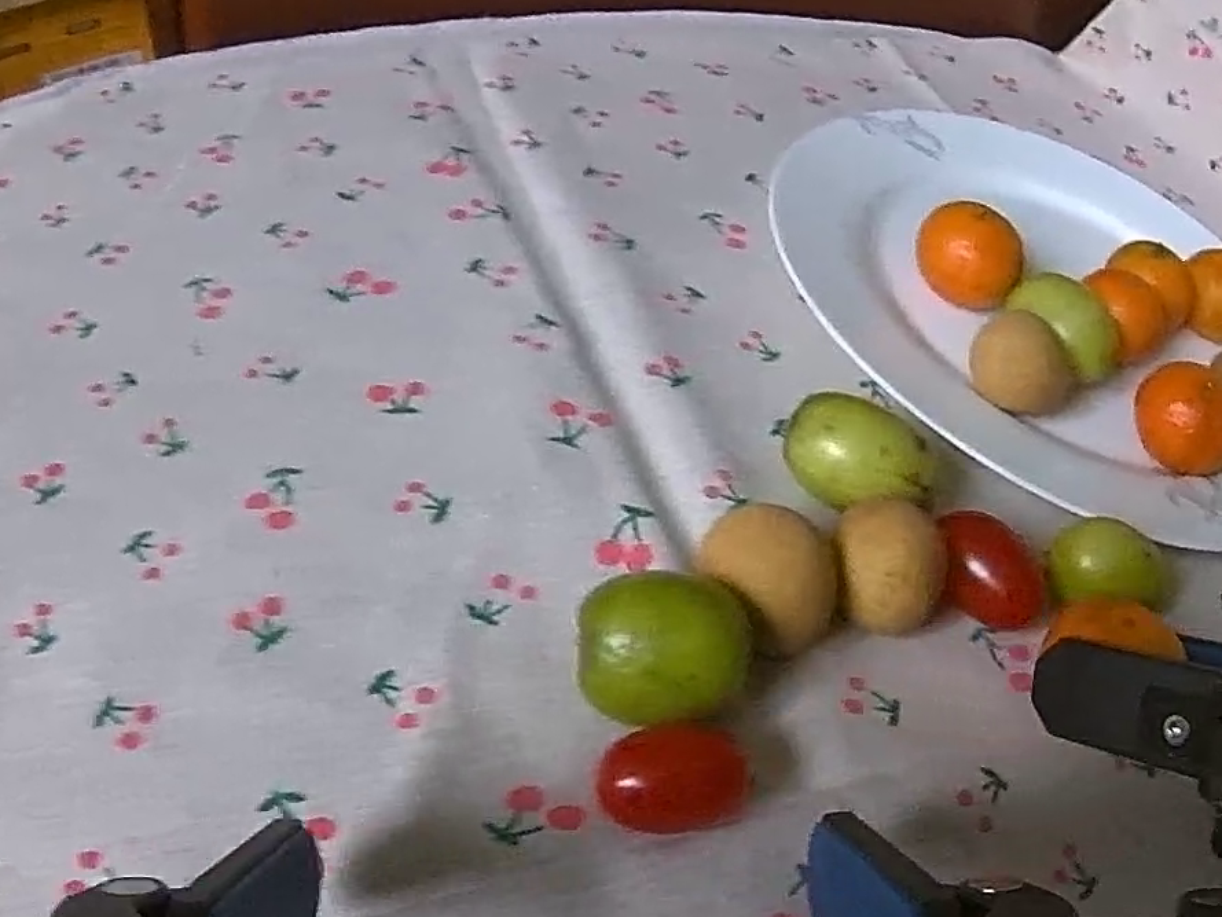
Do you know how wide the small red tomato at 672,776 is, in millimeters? 19 millimetres.
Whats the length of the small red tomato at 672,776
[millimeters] 27 millimetres.
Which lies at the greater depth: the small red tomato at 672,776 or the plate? The plate.
